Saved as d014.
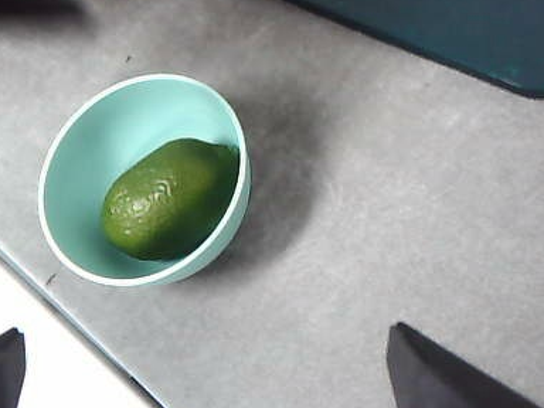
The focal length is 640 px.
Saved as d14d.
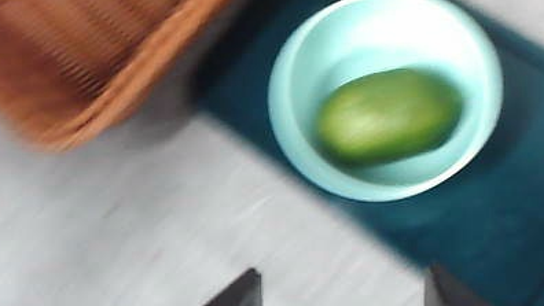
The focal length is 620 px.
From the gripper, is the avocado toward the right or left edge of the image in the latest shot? Right.
